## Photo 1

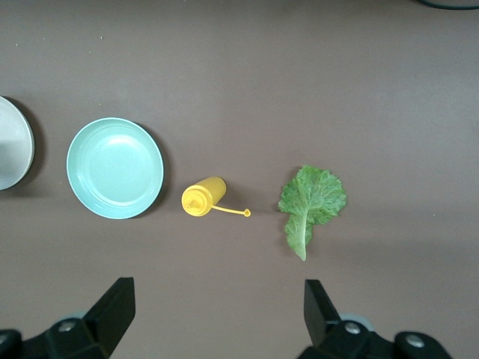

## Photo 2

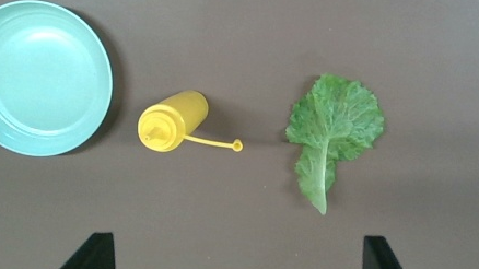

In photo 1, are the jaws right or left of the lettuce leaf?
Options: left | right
left
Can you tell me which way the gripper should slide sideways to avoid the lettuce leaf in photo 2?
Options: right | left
left
